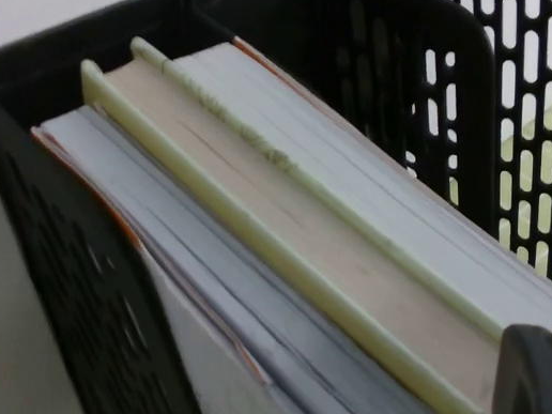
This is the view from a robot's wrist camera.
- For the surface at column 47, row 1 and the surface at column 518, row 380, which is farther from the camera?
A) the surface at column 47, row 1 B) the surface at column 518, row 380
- A
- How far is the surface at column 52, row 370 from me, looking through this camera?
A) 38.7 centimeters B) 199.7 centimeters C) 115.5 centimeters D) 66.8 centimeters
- A
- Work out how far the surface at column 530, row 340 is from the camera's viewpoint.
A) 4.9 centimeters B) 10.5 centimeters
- B
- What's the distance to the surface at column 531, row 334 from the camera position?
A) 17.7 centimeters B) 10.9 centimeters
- B
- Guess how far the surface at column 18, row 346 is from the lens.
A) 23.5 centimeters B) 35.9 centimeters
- B
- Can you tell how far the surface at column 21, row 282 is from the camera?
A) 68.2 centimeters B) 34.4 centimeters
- B
